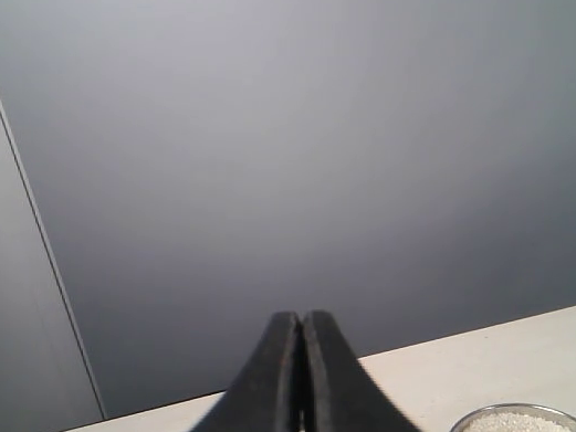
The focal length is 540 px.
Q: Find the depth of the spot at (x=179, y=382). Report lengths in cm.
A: 106.8
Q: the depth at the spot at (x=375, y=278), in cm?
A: 105.4
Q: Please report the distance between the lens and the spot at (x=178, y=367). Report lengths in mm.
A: 1057
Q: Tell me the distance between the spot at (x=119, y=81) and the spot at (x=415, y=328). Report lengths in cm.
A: 72.4
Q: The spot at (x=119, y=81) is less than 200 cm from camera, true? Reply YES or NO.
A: YES
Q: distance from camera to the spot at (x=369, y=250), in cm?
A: 103.2
